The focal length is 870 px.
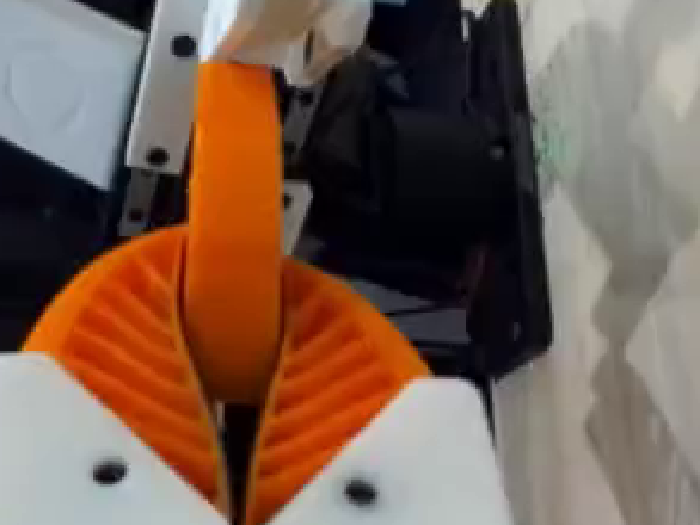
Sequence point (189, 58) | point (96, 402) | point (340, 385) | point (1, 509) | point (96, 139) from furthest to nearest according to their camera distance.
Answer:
point (96, 139) → point (189, 58) → point (340, 385) → point (96, 402) → point (1, 509)

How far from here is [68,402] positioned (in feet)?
0.470

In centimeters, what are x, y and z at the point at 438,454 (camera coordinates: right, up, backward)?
(1.4, -3.3, -15.3)

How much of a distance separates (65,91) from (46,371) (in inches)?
6.84

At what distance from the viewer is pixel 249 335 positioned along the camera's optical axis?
172mm

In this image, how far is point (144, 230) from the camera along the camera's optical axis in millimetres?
311

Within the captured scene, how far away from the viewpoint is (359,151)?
39.5 centimetres

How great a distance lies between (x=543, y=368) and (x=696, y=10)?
16.9 centimetres

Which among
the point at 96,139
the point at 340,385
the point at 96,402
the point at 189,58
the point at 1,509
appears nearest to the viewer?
the point at 1,509

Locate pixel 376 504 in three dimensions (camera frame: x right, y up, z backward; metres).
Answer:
(0.004, -0.039, -0.143)

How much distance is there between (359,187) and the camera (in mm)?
396

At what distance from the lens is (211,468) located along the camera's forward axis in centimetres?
14.5

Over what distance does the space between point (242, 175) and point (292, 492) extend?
0.222 feet

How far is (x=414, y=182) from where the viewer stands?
40.2 centimetres

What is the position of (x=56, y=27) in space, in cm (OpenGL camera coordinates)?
(-10.0, 8.1, -28.6)

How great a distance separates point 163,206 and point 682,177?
0.186 m

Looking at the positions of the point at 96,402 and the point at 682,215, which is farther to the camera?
the point at 682,215

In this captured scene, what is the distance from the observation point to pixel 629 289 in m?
0.356

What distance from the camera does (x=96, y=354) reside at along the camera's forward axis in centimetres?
16.0

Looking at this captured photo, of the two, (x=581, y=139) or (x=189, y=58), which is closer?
(x=189, y=58)

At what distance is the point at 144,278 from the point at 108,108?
0.140m

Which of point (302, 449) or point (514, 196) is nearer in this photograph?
point (302, 449)
